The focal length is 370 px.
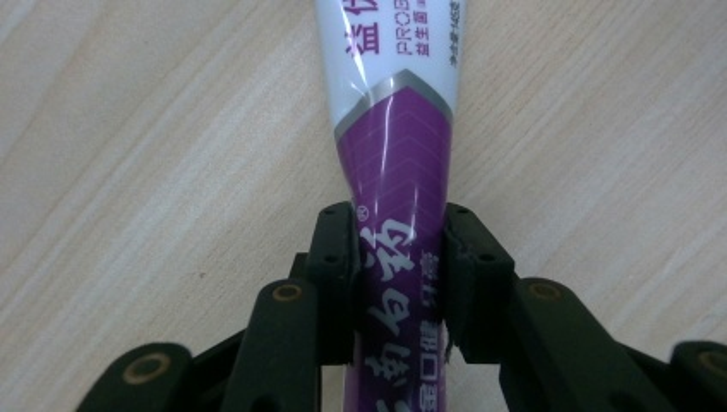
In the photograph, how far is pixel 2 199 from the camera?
0.369ft

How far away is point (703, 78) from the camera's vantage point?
110 mm

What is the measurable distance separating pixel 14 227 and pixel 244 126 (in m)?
0.078

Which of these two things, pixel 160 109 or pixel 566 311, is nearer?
pixel 566 311

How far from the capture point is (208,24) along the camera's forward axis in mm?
108

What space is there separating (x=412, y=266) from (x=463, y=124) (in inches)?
2.06

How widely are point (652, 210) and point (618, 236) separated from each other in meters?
0.013

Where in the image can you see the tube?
(395, 146)

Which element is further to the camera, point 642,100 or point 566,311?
point 642,100

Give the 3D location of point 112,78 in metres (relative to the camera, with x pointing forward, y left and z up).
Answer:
(0.109, 0.074, 0.038)

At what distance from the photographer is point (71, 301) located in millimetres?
116

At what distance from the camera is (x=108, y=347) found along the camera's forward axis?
0.117m

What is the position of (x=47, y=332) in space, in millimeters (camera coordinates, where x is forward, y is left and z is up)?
(117, 100, -40)

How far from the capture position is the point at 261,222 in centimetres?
11.4

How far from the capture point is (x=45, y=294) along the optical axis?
11.5 centimetres

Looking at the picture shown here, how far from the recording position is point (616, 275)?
0.116m
